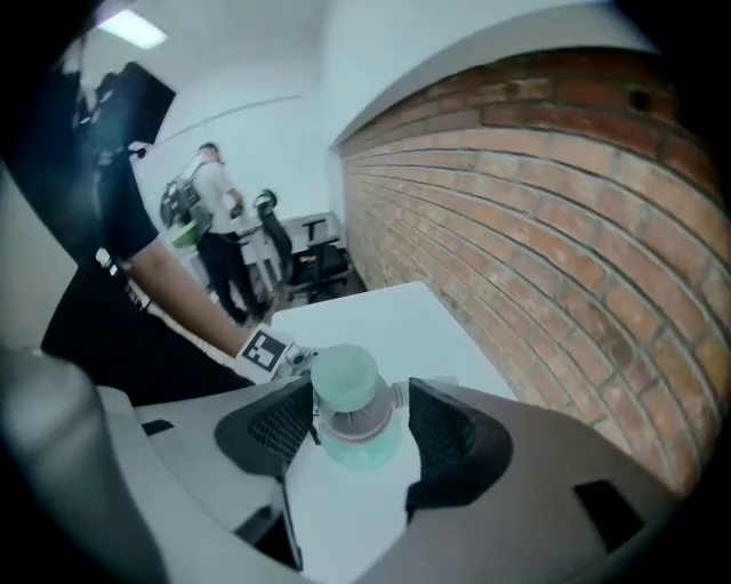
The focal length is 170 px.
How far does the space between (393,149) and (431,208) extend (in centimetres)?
39.5

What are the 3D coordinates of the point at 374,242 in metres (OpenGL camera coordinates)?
(0.089, 0.388, -1.196)

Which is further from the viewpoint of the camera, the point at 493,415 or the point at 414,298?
the point at 414,298

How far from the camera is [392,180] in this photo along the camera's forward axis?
0.732 m

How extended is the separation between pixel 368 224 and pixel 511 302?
1121mm

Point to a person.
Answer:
(210,205)

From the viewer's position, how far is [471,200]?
14.22 inches

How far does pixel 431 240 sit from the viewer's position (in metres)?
0.570

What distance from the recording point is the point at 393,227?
33.27 inches

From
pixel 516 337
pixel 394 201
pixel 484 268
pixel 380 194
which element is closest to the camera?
pixel 516 337

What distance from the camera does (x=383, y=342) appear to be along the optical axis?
48.1 centimetres

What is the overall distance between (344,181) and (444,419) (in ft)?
7.210

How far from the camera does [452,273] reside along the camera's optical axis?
498mm

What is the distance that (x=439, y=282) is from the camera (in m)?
0.577

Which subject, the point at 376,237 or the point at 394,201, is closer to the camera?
the point at 394,201

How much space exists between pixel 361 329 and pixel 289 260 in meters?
1.030

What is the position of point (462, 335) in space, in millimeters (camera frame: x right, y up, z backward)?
(303, -120, -471)

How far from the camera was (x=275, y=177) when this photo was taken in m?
1.674
